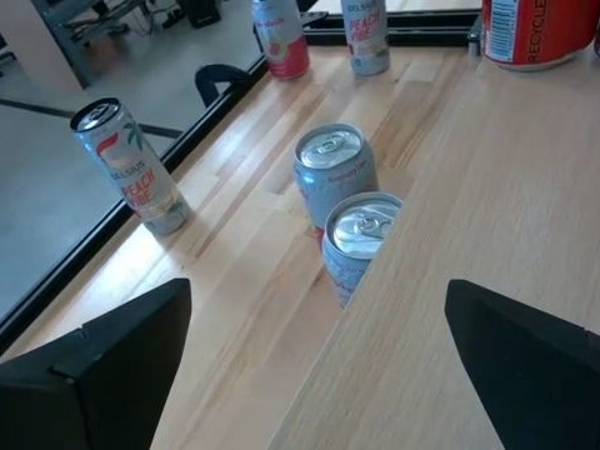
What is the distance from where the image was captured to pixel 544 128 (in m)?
0.234

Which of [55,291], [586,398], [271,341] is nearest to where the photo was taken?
[586,398]

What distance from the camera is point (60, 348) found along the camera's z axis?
0.064 metres

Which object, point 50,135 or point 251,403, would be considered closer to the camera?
point 251,403

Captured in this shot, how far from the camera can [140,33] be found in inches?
148.64

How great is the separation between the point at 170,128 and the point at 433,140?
2.278 metres

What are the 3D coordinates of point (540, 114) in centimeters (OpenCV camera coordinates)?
(14.1, -6.5, 24.2)

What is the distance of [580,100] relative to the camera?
0.787 feet

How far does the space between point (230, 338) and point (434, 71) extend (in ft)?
1.457

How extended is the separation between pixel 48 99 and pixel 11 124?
36.0cm

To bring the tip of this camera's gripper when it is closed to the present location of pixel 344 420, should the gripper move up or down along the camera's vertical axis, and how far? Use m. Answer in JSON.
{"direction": "down", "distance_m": 0.056}

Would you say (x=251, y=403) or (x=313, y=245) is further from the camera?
(x=313, y=245)

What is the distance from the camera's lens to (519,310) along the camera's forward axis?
8.6 cm

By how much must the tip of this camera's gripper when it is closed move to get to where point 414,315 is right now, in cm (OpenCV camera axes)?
(4.4, 2.0, 7.0)

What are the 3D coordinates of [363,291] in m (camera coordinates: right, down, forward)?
(0.030, 0.032, 0.194)

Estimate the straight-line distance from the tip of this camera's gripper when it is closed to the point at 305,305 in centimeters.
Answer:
26.3

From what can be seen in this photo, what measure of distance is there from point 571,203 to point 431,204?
6.4 cm

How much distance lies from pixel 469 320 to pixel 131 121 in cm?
38.2

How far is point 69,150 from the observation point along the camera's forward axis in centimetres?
267.4

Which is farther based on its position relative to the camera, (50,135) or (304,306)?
(50,135)

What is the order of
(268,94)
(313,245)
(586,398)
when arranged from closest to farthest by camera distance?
(586,398) → (313,245) → (268,94)

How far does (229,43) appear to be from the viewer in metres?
3.086

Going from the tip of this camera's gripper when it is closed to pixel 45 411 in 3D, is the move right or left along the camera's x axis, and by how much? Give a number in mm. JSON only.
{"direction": "left", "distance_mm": 39}

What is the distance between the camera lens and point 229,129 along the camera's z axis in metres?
0.593

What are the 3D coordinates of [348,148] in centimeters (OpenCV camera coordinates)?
(3.6, -5.8, 30.9)

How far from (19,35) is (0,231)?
1900 mm

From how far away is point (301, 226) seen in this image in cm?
43.1
